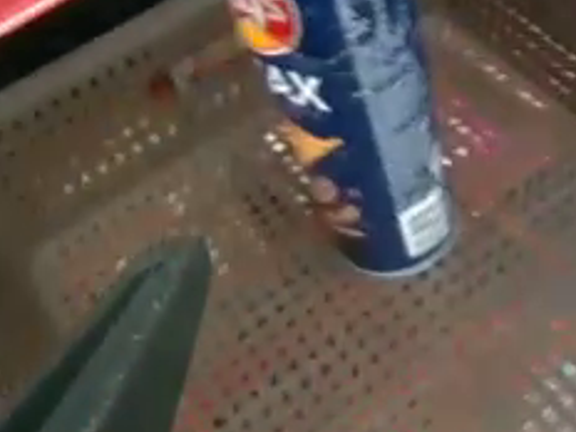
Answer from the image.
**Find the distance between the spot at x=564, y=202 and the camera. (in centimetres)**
The camera is 42.6 cm from the spot at x=564, y=202.

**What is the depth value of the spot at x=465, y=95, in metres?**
0.488 m or so.

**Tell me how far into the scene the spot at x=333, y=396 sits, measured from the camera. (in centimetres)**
39.8 cm, roughly.

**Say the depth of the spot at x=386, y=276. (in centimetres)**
I'd say 42.8 cm.

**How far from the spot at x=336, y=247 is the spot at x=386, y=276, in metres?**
I get 0.032 m.

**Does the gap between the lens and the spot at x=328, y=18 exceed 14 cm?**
Yes

